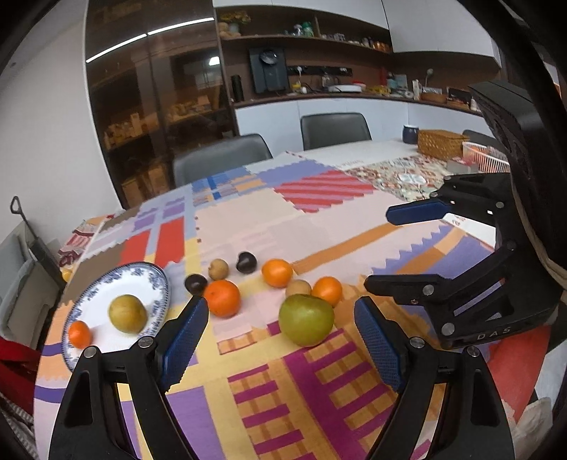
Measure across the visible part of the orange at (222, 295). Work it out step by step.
Physical size ~ 4.1 cm
Edge pixels: (215, 280), (231, 316)
Size in the image = sqrt((231 - 215)**2 + (316 - 280)**2) = 39 px
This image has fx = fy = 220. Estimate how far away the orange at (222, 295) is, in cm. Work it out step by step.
Depth = focal length * physical size / size in the image = 220 * 4.1 / 39 = 23.1 cm
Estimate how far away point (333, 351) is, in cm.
17.6
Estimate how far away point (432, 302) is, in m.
0.10
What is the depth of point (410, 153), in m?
0.68
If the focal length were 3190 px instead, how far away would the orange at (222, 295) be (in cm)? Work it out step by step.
Depth = focal length * physical size / size in the image = 3190 * 4.1 / 39 = 335.4 cm
